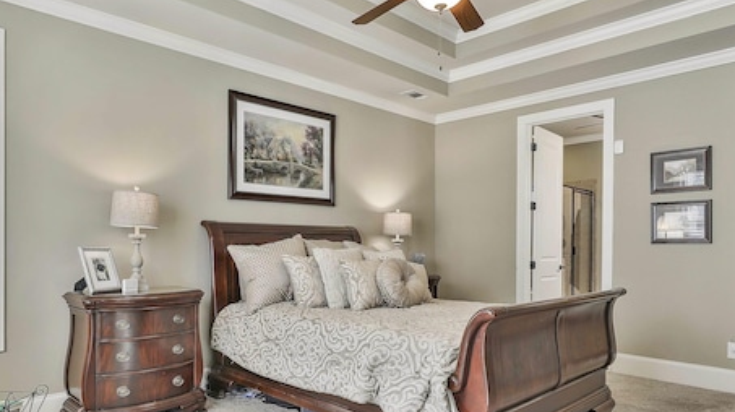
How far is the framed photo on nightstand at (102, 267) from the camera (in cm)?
312.7
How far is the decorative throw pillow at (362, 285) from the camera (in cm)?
342.7
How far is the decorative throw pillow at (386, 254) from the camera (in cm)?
404.7
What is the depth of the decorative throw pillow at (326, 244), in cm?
432.4
